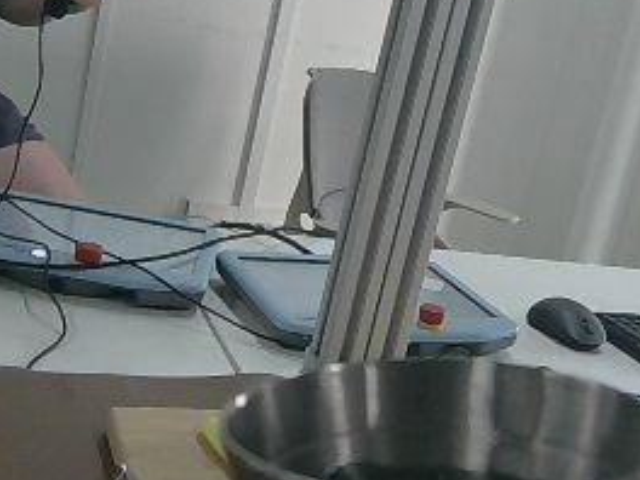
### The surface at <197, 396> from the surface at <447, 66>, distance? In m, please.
0.27

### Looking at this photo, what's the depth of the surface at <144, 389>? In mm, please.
747

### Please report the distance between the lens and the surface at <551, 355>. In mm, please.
1301

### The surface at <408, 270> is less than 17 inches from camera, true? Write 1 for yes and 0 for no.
0

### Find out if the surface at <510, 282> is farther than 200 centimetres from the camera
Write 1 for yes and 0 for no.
0

